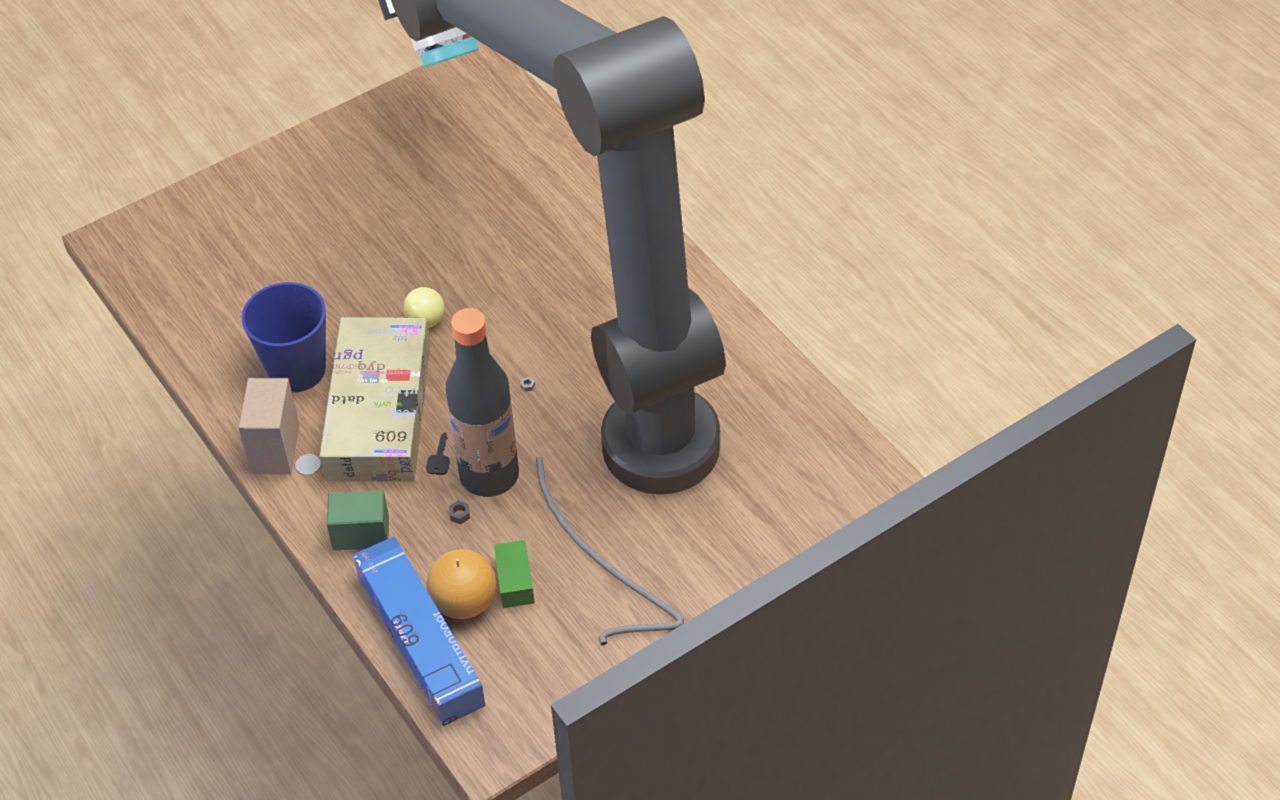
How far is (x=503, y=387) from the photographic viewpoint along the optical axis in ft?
6.576

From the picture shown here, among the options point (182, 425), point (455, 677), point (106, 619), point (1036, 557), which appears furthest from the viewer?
point (182, 425)

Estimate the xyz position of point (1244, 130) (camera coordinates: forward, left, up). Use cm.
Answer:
(330.8, -93.5, 41.7)

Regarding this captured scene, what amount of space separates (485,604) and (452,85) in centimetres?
73.8

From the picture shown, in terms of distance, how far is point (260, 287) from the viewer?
2.286 metres

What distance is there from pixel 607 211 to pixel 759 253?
131.9 centimetres

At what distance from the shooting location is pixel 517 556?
6.655 feet

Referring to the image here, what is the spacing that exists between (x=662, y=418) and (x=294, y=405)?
14.98 inches

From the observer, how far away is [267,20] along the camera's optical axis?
11.580ft

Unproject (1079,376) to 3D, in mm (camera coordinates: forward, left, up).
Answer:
(3013, -619, 33)

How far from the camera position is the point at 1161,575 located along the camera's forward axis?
2801mm

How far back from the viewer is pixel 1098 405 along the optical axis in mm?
1598

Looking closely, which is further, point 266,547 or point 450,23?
point 266,547

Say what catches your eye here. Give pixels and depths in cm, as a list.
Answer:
- bottle (480, 411): 199.9 cm

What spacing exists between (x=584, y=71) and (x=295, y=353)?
535mm

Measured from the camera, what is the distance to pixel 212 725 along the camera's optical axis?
8.858ft

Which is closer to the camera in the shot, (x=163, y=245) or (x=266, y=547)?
(x=163, y=245)

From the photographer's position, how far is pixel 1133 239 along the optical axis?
3173 millimetres
